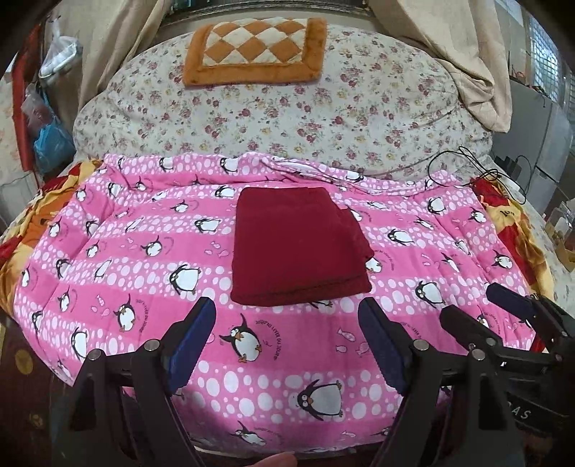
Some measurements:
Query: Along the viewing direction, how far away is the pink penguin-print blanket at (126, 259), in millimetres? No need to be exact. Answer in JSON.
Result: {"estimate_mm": 320}
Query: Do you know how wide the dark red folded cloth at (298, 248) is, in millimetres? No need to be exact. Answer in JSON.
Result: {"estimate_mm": 213}
